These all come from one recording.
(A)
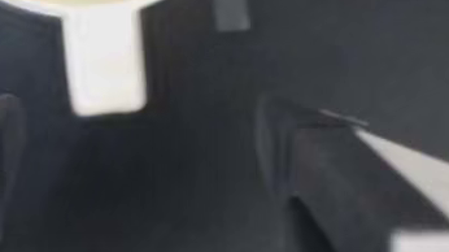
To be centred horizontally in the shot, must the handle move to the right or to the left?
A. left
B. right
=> B
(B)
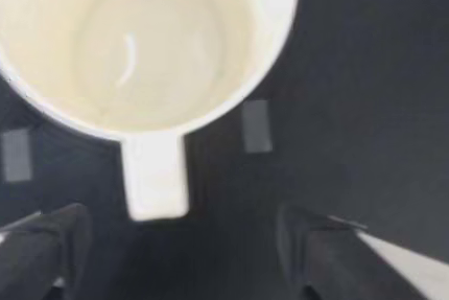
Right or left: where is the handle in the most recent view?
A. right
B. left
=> B
